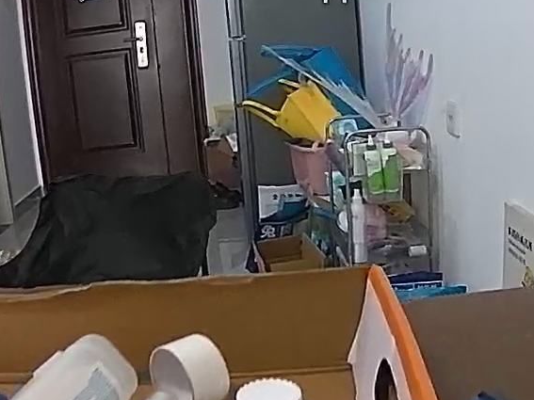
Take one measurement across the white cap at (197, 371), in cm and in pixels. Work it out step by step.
Physical size: about 4.3 cm
Edge pixels: (156, 388), (225, 361)
Size in the image = sqrt((225 - 156)^2 + (388 - 361)^2) = 74 px
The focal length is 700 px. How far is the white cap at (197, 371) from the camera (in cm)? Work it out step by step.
Distance from the camera = focal length * physical size / size in the image = 700 * 4.3 / 74 = 40.7 cm
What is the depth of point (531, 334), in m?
0.469
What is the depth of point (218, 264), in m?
3.024
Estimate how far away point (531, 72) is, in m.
1.253
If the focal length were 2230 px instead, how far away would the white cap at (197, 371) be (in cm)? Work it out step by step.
Distance from the camera = focal length * physical size / size in the image = 2230 * 4.3 / 74 = 129.6 cm
